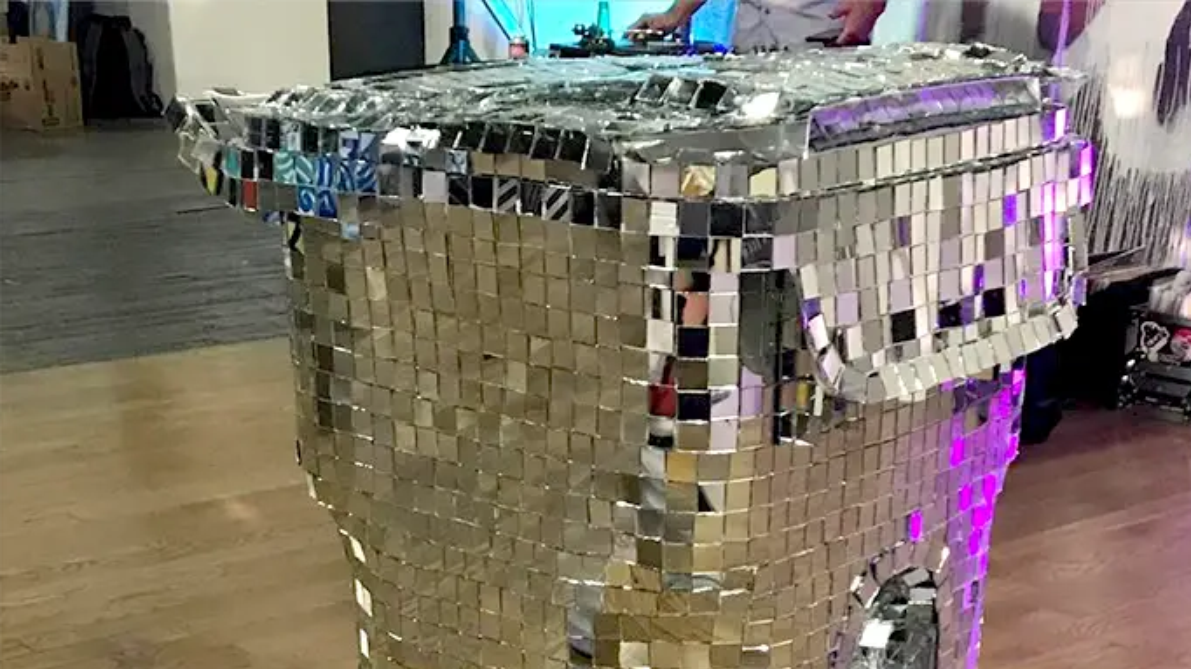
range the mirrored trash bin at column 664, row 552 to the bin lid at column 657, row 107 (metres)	0.4
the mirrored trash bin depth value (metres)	2.5
